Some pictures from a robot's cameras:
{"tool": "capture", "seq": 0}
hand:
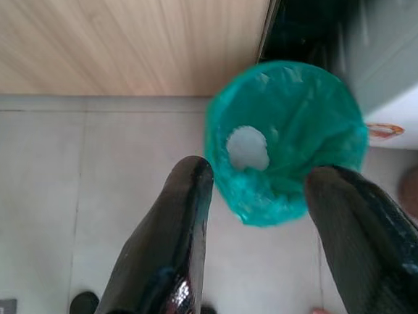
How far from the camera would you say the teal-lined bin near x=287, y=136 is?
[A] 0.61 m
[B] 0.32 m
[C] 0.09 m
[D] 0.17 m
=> [A] 0.61 m
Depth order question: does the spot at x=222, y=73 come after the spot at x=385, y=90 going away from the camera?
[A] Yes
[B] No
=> [A] Yes
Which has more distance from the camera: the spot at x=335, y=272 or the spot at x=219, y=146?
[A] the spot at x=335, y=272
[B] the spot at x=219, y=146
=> [B] the spot at x=219, y=146
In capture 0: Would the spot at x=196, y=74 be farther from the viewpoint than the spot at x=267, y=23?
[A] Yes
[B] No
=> [A] Yes
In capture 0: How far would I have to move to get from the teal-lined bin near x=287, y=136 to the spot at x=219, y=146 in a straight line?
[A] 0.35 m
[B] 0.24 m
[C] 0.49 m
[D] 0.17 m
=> [D] 0.17 m
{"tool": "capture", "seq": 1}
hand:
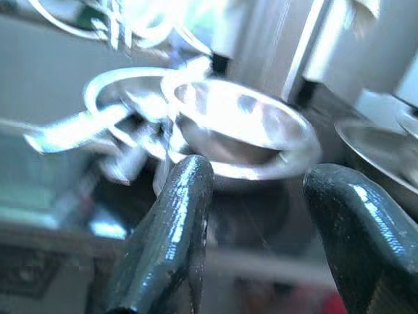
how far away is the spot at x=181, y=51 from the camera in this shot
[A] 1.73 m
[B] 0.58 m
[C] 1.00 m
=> [B] 0.58 m
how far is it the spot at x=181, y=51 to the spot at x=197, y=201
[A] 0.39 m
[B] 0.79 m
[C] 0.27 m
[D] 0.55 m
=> [D] 0.55 m
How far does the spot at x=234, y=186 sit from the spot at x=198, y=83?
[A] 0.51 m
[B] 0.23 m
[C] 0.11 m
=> [C] 0.11 m
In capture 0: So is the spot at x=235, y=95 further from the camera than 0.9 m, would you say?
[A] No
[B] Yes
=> [A] No
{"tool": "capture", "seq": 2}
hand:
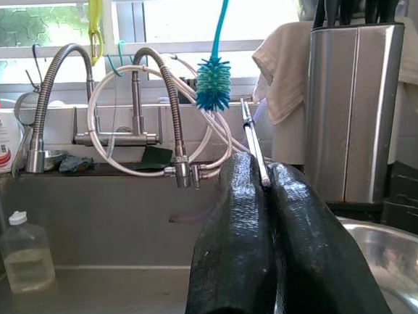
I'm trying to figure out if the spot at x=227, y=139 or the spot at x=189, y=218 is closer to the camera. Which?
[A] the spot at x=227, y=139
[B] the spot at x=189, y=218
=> [A] the spot at x=227, y=139
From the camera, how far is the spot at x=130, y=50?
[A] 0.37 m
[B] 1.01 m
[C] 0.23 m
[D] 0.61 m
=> [D] 0.61 m
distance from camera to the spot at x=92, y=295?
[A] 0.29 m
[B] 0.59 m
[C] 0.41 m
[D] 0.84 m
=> [B] 0.59 m
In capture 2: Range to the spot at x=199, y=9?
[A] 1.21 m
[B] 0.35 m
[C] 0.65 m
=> [C] 0.65 m
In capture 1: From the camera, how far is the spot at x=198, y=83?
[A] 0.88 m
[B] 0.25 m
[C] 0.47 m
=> [B] 0.25 m
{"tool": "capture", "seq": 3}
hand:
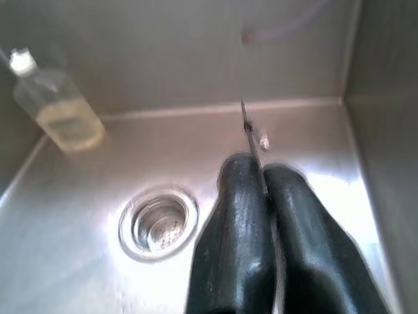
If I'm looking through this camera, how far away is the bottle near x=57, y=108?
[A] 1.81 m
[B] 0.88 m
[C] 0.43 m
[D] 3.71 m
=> [C] 0.43 m
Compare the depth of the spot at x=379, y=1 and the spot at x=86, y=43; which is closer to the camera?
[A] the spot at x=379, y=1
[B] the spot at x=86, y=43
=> [A] the spot at x=379, y=1
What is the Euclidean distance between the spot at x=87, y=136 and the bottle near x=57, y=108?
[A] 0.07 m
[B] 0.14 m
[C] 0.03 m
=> [A] 0.07 m
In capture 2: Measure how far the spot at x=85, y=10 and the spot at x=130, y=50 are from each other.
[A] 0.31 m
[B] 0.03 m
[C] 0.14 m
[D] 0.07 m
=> [C] 0.14 m
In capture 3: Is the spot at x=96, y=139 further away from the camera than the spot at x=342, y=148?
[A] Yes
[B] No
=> [A] Yes
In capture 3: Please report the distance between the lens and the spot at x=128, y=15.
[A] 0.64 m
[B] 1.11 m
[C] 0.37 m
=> [C] 0.37 m
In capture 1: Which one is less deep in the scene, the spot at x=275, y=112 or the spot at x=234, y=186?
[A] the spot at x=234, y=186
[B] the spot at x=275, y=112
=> [A] the spot at x=234, y=186
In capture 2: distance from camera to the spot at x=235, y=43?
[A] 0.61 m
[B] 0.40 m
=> [A] 0.61 m
